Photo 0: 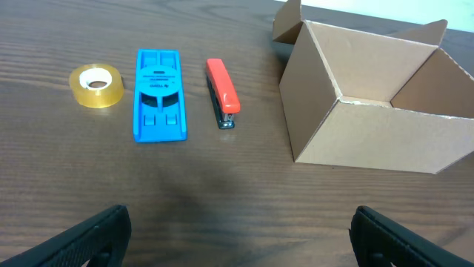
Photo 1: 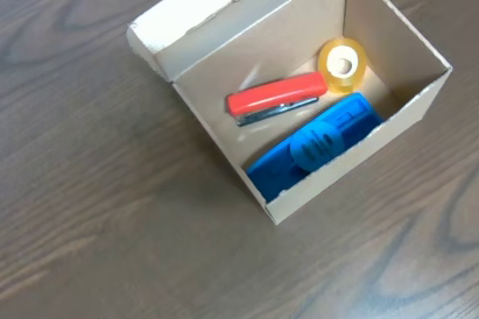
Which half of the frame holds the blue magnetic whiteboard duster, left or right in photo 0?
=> left
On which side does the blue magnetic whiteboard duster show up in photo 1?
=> right
